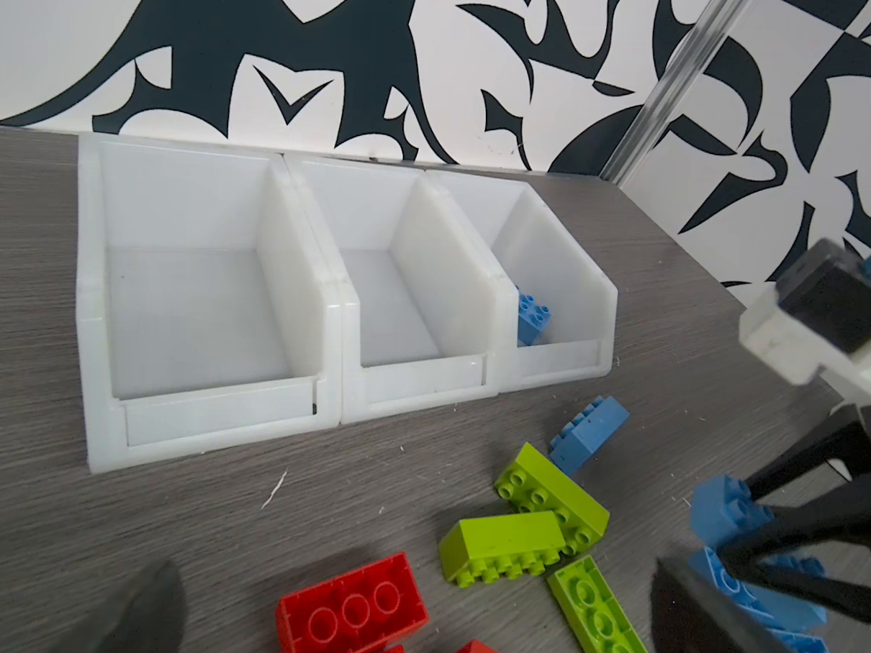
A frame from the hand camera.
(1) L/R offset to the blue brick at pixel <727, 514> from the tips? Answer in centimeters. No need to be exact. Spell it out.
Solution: right: sixteen centimetres
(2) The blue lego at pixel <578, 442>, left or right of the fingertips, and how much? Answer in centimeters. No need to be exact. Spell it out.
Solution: right: twelve centimetres
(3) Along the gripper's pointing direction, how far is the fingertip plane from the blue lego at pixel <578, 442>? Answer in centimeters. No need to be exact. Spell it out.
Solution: twenty centimetres
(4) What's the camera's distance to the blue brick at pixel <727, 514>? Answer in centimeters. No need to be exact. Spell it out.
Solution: twenty-four centimetres
